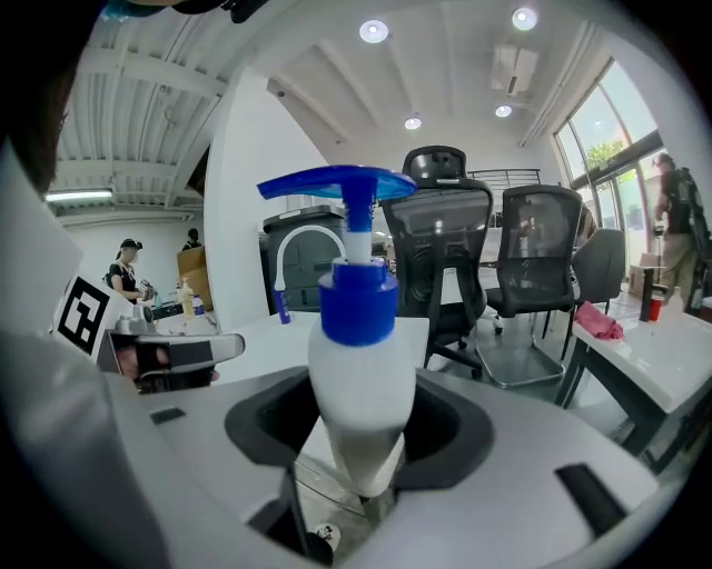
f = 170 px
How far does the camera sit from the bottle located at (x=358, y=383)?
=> I'd estimate 6.3 cm.
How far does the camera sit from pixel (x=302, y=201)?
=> I'd estimate 213.9 cm.
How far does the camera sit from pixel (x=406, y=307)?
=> I'd estimate 76.3 cm.
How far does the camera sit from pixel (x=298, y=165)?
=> I'd estimate 215.6 cm.
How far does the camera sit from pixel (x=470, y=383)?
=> I'd estimate 6.4 cm.
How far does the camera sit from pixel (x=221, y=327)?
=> I'd estimate 81.9 cm.
